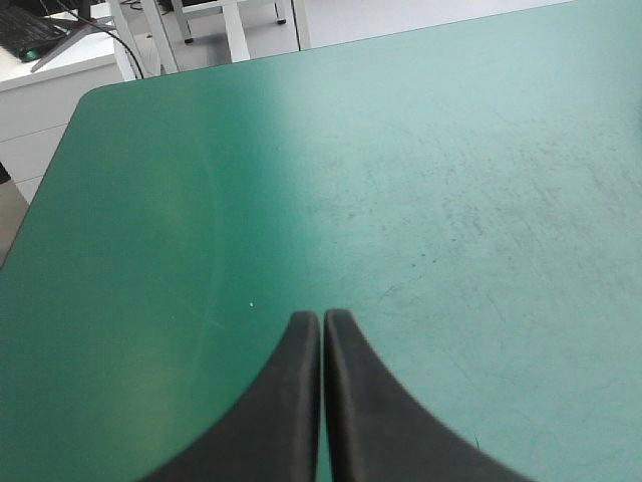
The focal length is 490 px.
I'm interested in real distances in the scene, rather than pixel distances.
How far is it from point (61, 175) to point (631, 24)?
2.290 feet

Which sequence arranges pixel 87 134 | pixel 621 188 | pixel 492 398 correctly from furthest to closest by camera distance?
pixel 87 134
pixel 621 188
pixel 492 398

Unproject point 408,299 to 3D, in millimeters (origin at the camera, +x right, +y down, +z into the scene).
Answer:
(67, 61, 362)

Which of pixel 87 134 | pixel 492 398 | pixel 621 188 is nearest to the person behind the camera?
pixel 492 398

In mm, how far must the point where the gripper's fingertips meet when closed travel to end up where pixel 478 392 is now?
224

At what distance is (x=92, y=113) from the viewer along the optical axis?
0.615 meters

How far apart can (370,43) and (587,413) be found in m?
0.526

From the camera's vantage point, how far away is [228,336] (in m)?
0.356

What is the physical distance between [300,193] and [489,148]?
0.188m

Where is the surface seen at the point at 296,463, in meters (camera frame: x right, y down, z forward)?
(-0.002, 0.030, 0.061)

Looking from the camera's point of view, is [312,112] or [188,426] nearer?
[188,426]

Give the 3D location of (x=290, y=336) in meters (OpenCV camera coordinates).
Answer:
(-0.005, 0.025, 0.101)

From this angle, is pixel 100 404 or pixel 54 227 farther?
pixel 54 227

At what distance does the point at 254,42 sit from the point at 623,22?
127.9 centimetres

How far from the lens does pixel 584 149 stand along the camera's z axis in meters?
0.465

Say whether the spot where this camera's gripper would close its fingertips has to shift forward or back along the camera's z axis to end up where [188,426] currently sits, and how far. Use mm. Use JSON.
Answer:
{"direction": "forward", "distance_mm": 192}

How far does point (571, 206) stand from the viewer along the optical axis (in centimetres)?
41.3

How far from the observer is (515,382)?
0.309 metres

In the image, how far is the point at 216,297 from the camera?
38.3 cm

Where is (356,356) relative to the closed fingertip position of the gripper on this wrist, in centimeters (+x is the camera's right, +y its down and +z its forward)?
(0.6, -0.5, -2.8)

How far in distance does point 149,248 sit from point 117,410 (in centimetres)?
14.4

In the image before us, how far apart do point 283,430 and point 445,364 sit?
0.903ft

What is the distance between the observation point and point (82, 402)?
33.2 cm

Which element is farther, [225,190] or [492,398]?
[225,190]

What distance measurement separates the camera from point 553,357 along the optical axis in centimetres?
31.8

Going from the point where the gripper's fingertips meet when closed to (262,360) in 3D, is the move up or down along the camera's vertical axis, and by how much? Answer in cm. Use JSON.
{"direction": "down", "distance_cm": 6.7}

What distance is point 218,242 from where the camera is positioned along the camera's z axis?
427 millimetres
